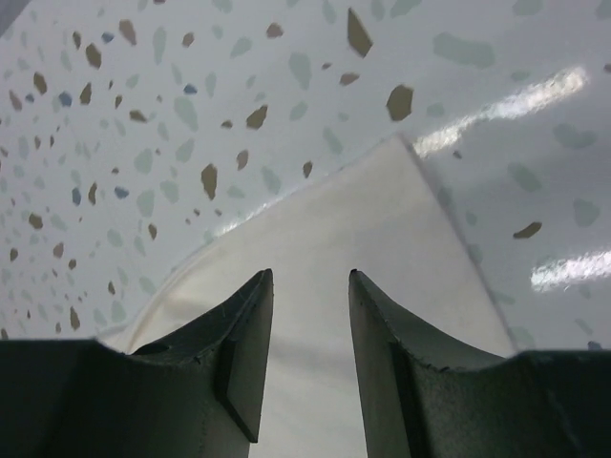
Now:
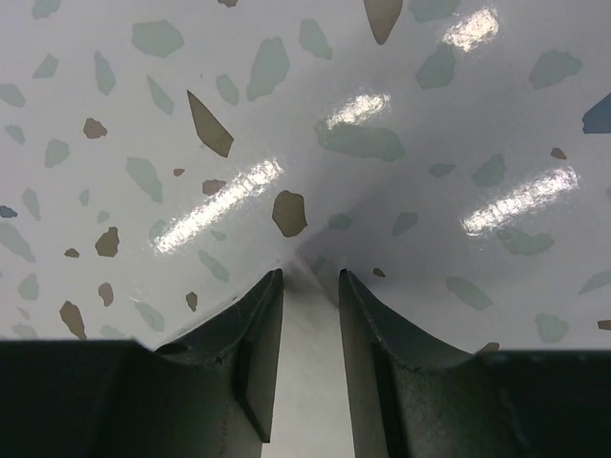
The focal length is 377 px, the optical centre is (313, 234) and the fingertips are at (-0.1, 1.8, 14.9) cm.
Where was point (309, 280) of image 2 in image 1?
[402, 157]
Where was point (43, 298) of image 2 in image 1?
[192, 160]
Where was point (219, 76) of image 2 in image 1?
out of view
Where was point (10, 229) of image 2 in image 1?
[187, 103]
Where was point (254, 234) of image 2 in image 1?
[369, 117]
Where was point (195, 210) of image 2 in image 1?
[330, 96]
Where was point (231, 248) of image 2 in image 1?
[349, 127]
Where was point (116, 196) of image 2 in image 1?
[275, 81]
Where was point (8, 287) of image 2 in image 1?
[169, 148]
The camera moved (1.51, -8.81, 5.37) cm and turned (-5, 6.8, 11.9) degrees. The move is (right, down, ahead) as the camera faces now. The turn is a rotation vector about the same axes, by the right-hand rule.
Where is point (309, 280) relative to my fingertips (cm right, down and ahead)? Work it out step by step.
In image 1: (402, 157)
Lens distortion: small
With the camera's turn undone = (402, 157) rotated by (5, -6.8, -11.9) degrees = (337, 112)
Disparity in y = 112 - 280 = -168 px
Pixels from centre = 112 - 234 = -122 px
Depth = (focal length × move down - pixels from centre × move ahead) / disparity = (377 × (-8.81) - (-122) × 5.37) / (-168) = (-3321.37 - (-655.14)) / (-168) = -2666.23 / (-168) = 15.9 cm
Right of the camera = (x - centre x) × depth / focal length = (309 - 313) × 15.9 / 377 = -0.2 cm
Down from the camera = (y - centre y) × depth / focal length = (280 - 234) × 15.9 / 377 = 1.9 cm
Offset = (right, down, depth) - fingertips = (-0.2, 1.9, 15.9) - (-0.1, 1.8, 14.9) = (-0.1, 0.1, 1.0) cm
Between the fingers? yes
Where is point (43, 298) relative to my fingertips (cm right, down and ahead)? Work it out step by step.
In image 1: (192, 160)
Lens distortion: small
With the camera's turn undone = (192, 160) rotated by (5, -6.8, -11.9) degrees = (120, 154)
Disparity in y = 154 - 298 = -144 px
Pixels from centre = 154 - 234 = -80 px
Depth = (focal length × move down - pixels from centre × move ahead) / disparity = (377 × (-8.81) - (-80) × 5.37) / (-144) = (-3321.37 - (-429.6)) / (-144) = -2891.77 / (-144) = 20.1 cm
Right of the camera ≈ -14.6 cm
Down from the camera ≈ 3.4 cm
Offset = (right, down, depth) - fingertips = (-14.6, 3.4, 20.1) - (-0.1, 1.8, 14.9) = (-14.5, 1.6, 5.2) cm
Between the fingers? no
